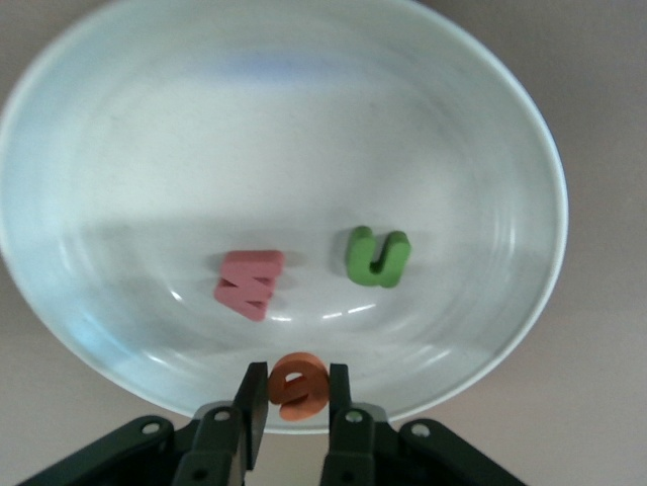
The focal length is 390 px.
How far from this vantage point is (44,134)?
0.12 meters

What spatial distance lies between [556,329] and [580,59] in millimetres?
127

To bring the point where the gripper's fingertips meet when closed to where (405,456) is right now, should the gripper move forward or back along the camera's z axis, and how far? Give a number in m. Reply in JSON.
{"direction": "back", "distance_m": 0.058}

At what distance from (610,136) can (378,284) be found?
9.9 cm

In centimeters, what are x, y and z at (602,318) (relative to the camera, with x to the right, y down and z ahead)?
(13.4, 3.6, 18.9)

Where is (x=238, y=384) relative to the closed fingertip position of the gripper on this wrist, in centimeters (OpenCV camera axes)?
(-3.4, 1.2, 3.7)

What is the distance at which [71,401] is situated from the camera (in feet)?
0.74

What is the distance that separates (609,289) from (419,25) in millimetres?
152

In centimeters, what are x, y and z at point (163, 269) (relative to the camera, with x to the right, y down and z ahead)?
(-6.9, 1.1, 16.6)

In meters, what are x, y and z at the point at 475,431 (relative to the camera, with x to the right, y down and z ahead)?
(0.095, 0.118, 0.245)

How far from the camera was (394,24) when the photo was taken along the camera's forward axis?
0.342 feet

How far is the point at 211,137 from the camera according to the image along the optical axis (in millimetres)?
134

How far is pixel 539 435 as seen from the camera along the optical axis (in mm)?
249

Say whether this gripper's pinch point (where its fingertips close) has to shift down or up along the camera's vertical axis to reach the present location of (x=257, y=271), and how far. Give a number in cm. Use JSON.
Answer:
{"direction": "up", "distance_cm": 4.9}

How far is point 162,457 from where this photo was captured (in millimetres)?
105

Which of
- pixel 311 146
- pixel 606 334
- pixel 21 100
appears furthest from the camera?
pixel 606 334

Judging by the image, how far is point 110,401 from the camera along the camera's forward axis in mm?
226

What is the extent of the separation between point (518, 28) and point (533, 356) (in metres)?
0.16

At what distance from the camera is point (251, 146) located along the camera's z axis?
0.14 metres

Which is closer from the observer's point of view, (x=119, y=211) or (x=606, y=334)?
(x=119, y=211)

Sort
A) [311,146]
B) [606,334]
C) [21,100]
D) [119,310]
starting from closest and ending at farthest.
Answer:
[21,100] → [311,146] → [119,310] → [606,334]

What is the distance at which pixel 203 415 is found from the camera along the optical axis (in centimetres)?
12.0

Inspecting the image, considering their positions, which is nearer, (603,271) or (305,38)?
(305,38)

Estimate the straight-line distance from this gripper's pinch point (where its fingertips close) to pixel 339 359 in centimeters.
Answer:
3.7

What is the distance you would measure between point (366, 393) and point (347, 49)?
0.516 feet

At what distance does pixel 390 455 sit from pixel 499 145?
100mm

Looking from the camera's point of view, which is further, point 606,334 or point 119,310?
point 606,334
